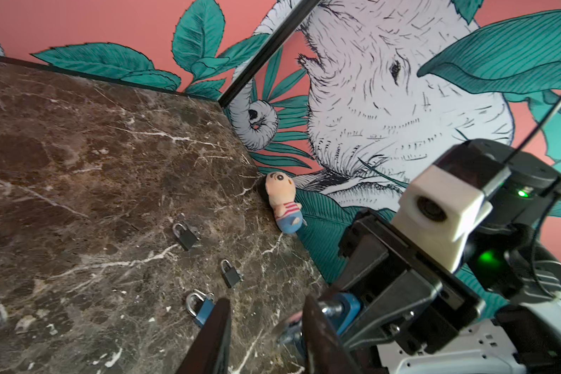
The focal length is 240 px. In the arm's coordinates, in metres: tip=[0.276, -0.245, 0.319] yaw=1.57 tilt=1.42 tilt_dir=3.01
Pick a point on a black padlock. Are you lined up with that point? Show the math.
Black padlock: at (186, 236)
Going straight down, the gripper lands: below the picture
Gap right in the picture ~ 0.080 m
Gap up in the picture ~ 0.241 m
Picture right, in the arm's axes = (cos(yaw), sin(yaw)) = (cos(1.57), sin(1.57)) = (0.001, 1.000)
Picture up, in the arm's axes = (-sin(yaw), cos(yaw)) = (-1.000, 0.001)
Move = gap right * picture right + gap up * picture up = 0.080 * (0.001, 1.000) + 0.241 * (-1.000, 0.001) = (-0.241, 0.080) m
New position = tip + move = (0.276, -0.245) + (-0.241, 0.080) = (0.035, -0.165) m
Length of the move = sqrt((-0.241)**2 + 0.080**2) = 0.254 m
Lined up (within 0.02 m)? 0.254 >= 0.02, so no
